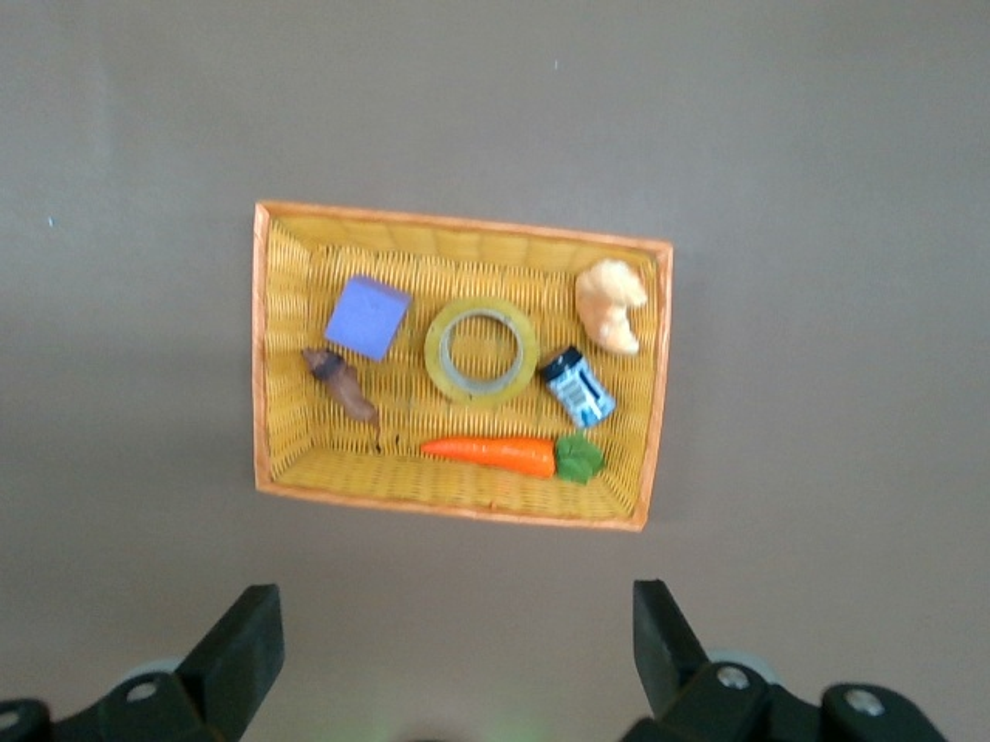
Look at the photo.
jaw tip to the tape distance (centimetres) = 44.1
